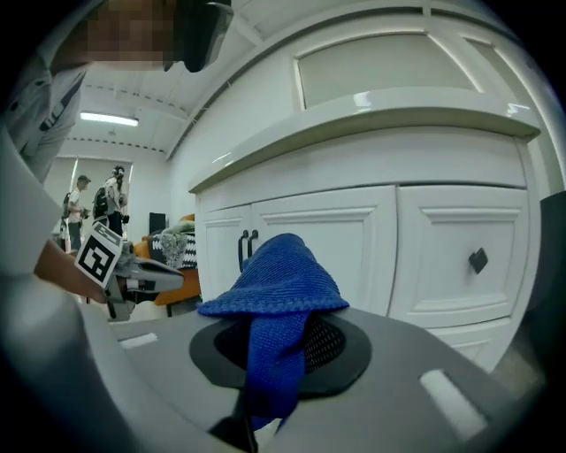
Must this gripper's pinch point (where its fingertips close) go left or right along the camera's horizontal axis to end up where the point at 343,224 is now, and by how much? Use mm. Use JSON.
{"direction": "right", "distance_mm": 103}

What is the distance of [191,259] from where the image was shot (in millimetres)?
695

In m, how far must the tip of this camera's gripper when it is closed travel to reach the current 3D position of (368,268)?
0.157

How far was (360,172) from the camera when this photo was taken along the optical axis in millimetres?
181

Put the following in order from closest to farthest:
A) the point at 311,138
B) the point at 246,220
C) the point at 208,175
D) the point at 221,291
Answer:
the point at 311,138 < the point at 246,220 < the point at 208,175 < the point at 221,291

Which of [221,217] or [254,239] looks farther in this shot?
[221,217]

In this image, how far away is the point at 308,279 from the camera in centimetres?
8.0

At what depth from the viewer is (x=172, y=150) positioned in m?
2.650

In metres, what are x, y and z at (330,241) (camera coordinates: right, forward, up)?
(0.078, 0.215, -0.022)

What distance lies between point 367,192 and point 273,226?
0.185m

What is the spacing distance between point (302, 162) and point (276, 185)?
0.070m

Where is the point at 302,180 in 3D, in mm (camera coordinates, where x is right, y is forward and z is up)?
(34, 236, 90)

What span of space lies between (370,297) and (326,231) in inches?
5.17

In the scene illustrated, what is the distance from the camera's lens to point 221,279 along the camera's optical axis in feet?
1.322

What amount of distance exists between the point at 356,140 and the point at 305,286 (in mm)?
232

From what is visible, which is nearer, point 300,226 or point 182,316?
point 182,316

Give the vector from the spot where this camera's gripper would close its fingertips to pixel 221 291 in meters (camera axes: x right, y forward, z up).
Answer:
(-0.206, 0.303, -0.163)

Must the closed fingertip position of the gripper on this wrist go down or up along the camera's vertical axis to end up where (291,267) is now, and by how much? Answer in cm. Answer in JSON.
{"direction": "up", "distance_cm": 2.7}

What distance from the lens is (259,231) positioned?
298 millimetres

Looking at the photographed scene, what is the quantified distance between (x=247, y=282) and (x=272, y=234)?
0.195 meters

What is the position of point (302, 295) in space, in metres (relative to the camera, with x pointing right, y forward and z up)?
(0.011, 0.073, -0.039)

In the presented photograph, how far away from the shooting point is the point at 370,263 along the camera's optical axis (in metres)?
0.179

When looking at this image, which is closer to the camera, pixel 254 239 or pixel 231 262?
pixel 254 239

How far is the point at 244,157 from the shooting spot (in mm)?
271

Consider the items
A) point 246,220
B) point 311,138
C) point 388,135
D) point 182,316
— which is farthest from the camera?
point 246,220

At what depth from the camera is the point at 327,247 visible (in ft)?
0.716

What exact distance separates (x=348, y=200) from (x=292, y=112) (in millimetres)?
959
